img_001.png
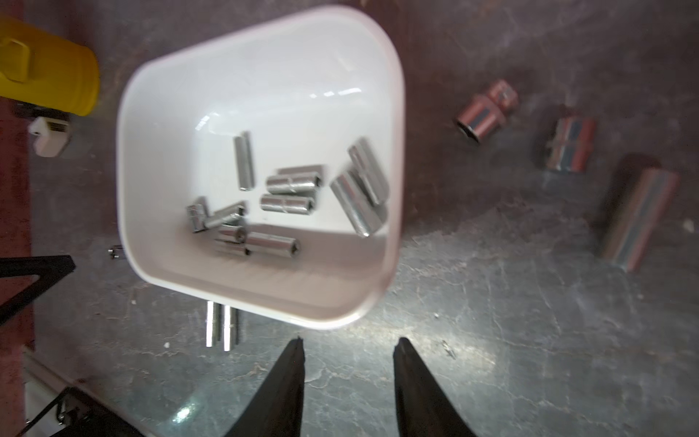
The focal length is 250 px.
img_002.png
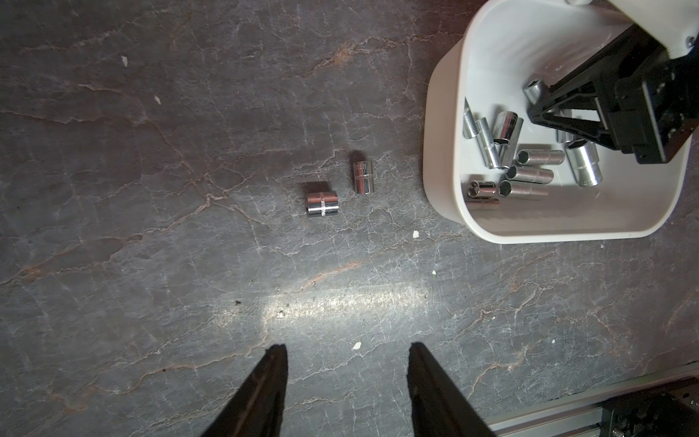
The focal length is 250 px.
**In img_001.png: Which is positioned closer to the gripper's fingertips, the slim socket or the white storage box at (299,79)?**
The slim socket.

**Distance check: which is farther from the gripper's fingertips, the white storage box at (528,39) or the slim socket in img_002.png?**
The white storage box.

